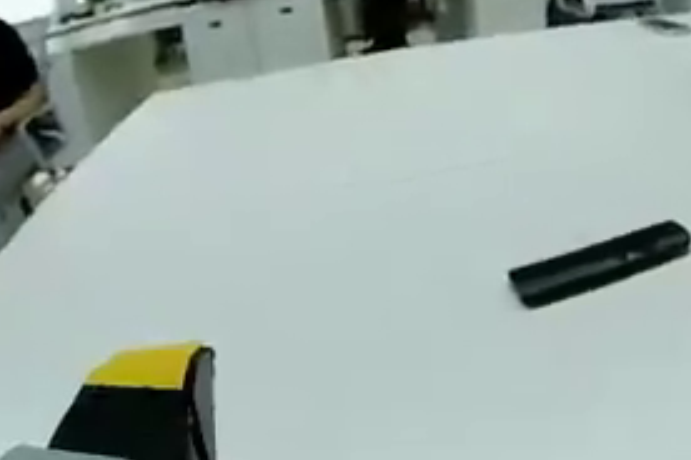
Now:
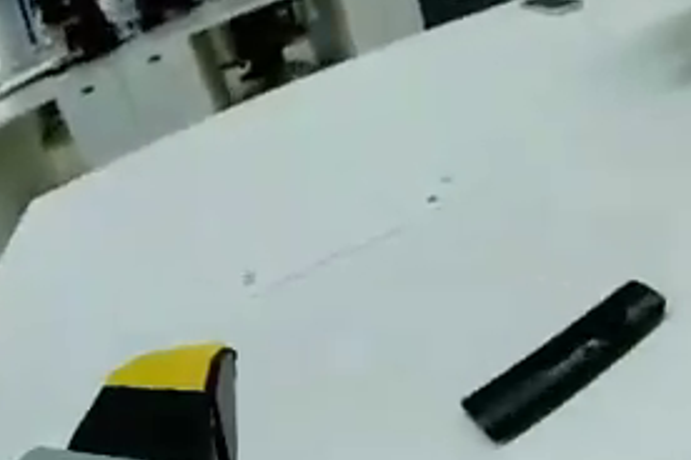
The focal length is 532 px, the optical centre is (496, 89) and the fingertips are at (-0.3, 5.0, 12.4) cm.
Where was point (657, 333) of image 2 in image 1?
[681, 261]
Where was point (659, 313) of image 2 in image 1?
[684, 248]
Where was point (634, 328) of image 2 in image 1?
[662, 253]
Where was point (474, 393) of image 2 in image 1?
[518, 268]
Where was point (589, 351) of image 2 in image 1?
[623, 259]
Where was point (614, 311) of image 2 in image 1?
[648, 238]
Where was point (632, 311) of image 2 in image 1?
[662, 241]
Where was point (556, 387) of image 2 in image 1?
[588, 279]
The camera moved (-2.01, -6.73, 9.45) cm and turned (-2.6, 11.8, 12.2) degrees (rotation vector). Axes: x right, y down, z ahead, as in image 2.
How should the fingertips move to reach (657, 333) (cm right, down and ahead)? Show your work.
Match in image 1: (681, 261)
Lens distortion: too large to triangulate
Estimated depth ≈ 31.5 cm
Right of the camera ≈ 10.7 cm
Down from the camera ≈ 16.2 cm
From the fingertips = (right, down, depth) − fingertips = (10.7, 16.2, 31.5) − (-0.3, 5.0, 12.4) = (11.0, 11.2, 19.1) cm
Between the fingers? no
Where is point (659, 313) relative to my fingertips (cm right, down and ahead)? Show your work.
Match in image 1: (684, 248)
Lens distortion: too large to triangulate
Estimated depth ≈ 32.4 cm
Right of the camera ≈ 11.0 cm
Down from the camera ≈ 15.1 cm
From the fingertips = (right, down, depth) − fingertips = (11.0, 15.1, 32.4) − (-0.3, 5.0, 12.4) = (11.3, 10.1, 20.0) cm
Between the fingers? no
